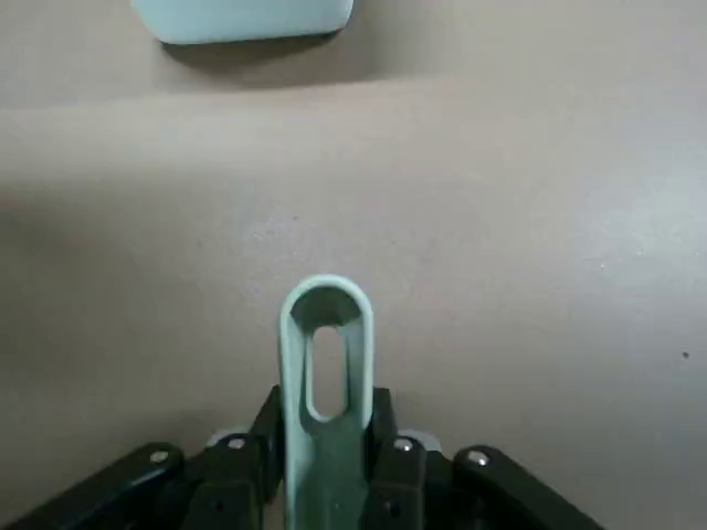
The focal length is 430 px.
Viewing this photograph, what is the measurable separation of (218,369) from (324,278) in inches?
5.20

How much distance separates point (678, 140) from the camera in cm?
27.4

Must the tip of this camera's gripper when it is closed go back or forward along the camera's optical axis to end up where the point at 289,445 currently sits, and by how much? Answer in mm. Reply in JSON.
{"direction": "back", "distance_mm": 27}

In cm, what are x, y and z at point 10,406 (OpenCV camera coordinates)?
(-18.1, 7.1, 22.3)

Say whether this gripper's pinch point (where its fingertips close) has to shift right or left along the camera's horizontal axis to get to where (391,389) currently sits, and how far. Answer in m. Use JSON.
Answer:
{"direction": "right", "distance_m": 0.027}

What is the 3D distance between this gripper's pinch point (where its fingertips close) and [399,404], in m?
0.078

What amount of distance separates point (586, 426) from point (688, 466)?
52mm

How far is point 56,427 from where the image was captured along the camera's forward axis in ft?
0.723

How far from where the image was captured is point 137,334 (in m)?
0.236

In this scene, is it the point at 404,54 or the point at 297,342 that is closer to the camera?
the point at 297,342

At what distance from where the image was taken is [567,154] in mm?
271

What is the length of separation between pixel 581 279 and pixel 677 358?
64 millimetres

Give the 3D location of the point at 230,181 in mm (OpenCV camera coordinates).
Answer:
(-77, -55, 265)

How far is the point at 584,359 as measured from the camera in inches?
9.11

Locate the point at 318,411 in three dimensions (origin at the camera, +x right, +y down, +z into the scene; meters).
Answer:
(-0.019, 0.073, 0.222)

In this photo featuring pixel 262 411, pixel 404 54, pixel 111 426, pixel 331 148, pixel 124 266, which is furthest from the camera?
pixel 404 54

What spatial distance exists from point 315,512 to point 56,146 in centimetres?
27.5

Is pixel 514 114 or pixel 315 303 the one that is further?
pixel 514 114

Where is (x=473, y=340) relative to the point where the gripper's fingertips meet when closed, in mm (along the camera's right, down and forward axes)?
(73, -13, 78)

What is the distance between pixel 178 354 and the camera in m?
0.232

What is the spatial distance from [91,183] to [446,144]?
0.224 m

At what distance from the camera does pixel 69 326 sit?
0.237 metres

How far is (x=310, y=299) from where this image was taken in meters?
0.132

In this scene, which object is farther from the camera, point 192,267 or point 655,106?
point 655,106

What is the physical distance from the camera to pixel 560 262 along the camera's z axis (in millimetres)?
248

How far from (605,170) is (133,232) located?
0.961 feet

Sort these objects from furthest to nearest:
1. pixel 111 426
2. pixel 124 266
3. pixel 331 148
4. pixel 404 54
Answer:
pixel 404 54, pixel 331 148, pixel 124 266, pixel 111 426
